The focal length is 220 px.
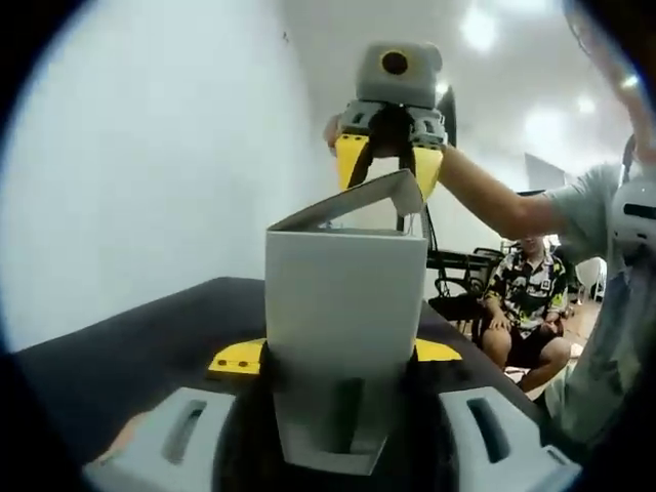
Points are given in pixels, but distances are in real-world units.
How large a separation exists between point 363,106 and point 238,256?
2.724 ft

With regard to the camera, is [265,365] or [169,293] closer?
[265,365]

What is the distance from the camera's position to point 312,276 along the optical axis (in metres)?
0.086

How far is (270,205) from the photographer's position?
1205 mm

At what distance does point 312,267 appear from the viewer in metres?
0.086

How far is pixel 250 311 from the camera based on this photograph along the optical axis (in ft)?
1.398

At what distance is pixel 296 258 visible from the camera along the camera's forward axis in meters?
0.087

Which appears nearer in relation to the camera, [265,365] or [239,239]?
[265,365]

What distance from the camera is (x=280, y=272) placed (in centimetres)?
8.8

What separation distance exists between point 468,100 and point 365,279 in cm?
273.3

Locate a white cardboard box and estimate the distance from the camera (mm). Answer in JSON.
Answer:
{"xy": [343, 308], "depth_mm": 86}

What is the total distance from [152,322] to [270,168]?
103.6cm

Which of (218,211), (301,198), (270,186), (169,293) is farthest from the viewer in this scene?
(301,198)

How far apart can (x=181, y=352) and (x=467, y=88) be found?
2.712 m

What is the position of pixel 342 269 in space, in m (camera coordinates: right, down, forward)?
(0.005, 0.009, 0.085)

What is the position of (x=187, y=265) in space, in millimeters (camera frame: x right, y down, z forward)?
(-420, 58, 529)

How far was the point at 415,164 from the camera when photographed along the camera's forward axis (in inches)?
5.09

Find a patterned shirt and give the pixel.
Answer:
(529, 292)

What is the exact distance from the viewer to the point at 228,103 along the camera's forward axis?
615 mm
